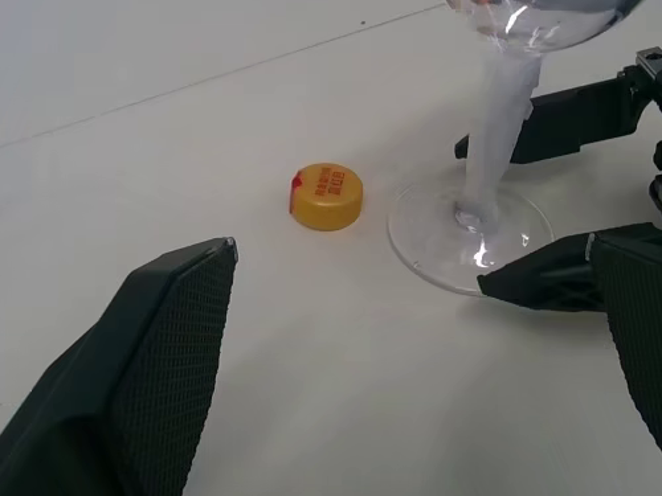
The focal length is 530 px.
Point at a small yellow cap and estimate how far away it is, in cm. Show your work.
Location: (327, 197)
Opposite edges: (290, 197), (363, 197)
Span in pixels = 363 − 290 = 73 px
True span ≈ 2.9 cm
Distance from the camera = focal length × true span / span in pixels = 530 × 2.9 / 73 = 21.1 cm
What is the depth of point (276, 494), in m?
0.130
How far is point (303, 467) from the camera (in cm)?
13.8
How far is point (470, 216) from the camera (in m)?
0.217
